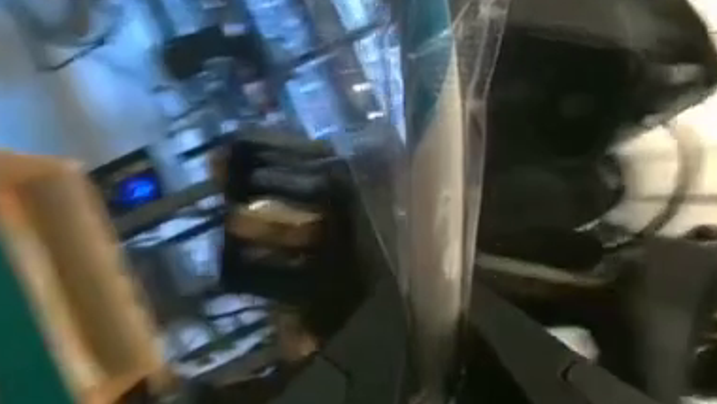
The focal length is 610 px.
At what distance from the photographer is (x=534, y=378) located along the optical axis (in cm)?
6.7

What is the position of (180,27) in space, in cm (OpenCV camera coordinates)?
(-121.8, -119.4, 421.2)

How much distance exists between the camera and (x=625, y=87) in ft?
0.598

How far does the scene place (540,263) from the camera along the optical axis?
0.195 metres

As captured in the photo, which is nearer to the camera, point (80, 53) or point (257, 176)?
point (257, 176)

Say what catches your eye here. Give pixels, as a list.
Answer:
- wrapped toothbrush (421, 136)

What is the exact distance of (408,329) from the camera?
0.084m

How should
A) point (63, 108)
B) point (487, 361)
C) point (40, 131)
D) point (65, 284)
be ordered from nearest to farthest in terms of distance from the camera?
point (487, 361) < point (65, 284) < point (40, 131) < point (63, 108)

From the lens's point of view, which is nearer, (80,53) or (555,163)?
(555,163)

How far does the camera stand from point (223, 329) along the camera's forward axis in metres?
2.901

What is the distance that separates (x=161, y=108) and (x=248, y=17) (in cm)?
86.5

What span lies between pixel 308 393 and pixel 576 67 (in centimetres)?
14.8

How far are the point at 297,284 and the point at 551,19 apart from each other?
0.112m

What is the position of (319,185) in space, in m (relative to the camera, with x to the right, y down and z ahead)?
(-0.012, -0.005, 0.189)

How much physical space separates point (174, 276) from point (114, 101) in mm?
1312

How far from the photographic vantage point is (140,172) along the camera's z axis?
8.257 feet

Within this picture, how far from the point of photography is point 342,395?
64 millimetres

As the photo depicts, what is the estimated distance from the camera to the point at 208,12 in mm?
4238
